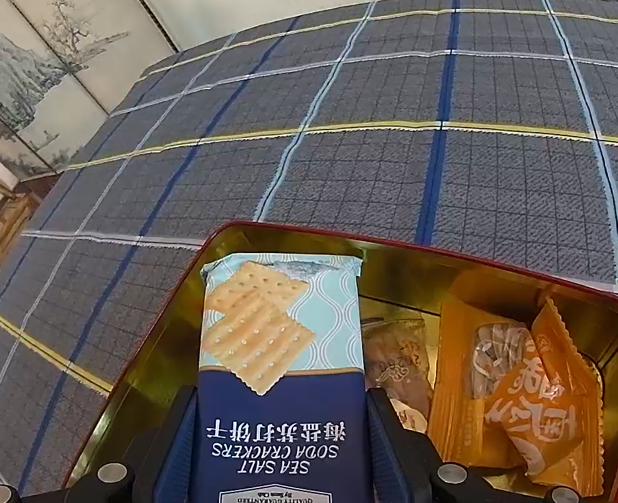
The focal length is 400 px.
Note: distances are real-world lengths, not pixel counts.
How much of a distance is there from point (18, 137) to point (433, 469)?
5.780ft

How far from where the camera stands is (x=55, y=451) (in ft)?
0.637

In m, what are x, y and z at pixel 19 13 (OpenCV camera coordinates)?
(-0.809, -0.726, 0.781)

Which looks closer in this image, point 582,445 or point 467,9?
point 582,445

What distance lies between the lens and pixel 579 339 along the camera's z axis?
0.111 m

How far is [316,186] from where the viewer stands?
0.248 m

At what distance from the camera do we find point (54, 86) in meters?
1.028

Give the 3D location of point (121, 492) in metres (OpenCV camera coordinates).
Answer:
(-0.037, 0.047, 0.062)

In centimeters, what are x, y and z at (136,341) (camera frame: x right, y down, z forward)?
(-10.6, 5.4, 22.4)

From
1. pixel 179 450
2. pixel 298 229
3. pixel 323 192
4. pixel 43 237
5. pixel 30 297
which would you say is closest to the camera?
pixel 179 450

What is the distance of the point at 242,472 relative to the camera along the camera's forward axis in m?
0.092

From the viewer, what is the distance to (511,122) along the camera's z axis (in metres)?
0.225

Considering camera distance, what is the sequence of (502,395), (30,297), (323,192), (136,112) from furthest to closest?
(136,112) → (30,297) → (323,192) → (502,395)

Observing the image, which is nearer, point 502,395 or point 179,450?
point 179,450

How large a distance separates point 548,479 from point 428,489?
6.2 cm

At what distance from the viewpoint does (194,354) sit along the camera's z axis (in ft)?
0.574

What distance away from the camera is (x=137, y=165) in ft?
1.210

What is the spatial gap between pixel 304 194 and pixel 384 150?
0.059m

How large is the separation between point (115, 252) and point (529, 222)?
28.6 cm

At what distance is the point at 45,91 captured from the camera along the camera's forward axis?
1.051 meters

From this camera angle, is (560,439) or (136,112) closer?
(560,439)

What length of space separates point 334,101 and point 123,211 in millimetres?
203

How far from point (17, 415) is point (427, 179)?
33.1 cm
